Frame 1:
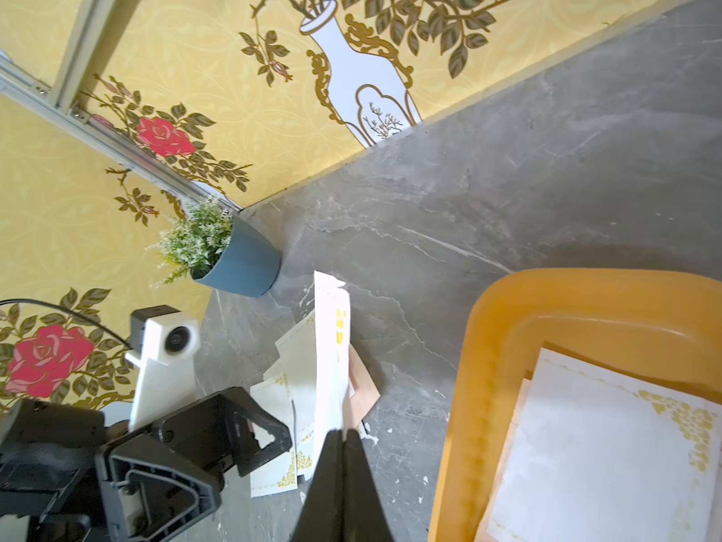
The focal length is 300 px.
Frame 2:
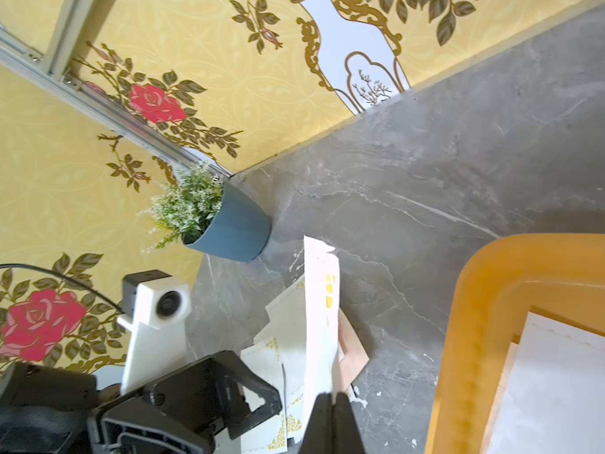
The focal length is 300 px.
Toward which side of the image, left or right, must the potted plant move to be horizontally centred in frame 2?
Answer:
right
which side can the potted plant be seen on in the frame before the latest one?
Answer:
left
